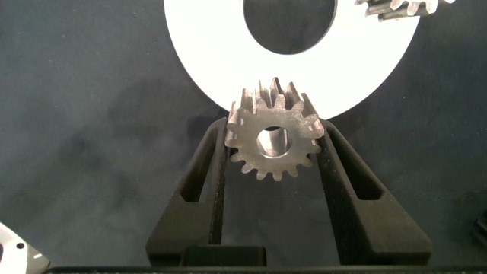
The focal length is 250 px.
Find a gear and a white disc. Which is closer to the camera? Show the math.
Gear: at (268, 151), depth: about 10.7 cm
White disc: at (340, 69), depth: about 14.2 cm
Depths: 10.7 < 14.2
Answer: gear
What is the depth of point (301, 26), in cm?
14.0
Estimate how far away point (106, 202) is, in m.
0.201
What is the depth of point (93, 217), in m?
0.208
